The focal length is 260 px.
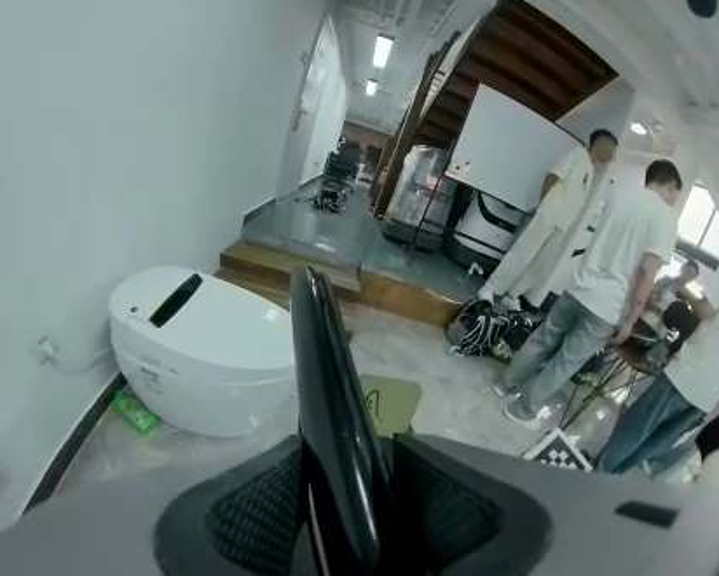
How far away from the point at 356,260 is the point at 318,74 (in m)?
2.474

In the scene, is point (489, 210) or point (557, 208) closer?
point (557, 208)

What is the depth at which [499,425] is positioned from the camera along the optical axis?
140.6cm

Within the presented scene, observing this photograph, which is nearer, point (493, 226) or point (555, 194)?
point (555, 194)

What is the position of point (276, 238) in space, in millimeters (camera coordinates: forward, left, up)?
(2105, 682, 417)

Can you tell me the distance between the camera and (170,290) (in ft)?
2.436

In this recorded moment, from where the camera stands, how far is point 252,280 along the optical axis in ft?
5.762

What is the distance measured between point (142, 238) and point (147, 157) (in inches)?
12.57

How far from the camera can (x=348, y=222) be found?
10.306 ft

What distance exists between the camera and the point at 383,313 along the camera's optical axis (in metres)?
2.137

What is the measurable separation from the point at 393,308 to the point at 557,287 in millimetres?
1774

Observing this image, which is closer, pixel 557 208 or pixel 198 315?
pixel 198 315

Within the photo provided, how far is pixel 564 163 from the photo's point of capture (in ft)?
6.462

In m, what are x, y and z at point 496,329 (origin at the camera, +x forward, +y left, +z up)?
(1.889, -1.056, -0.306)

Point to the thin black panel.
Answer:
(332,381)

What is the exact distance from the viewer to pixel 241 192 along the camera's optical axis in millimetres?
1825

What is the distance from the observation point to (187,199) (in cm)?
114.2

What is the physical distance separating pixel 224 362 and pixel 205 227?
1090mm
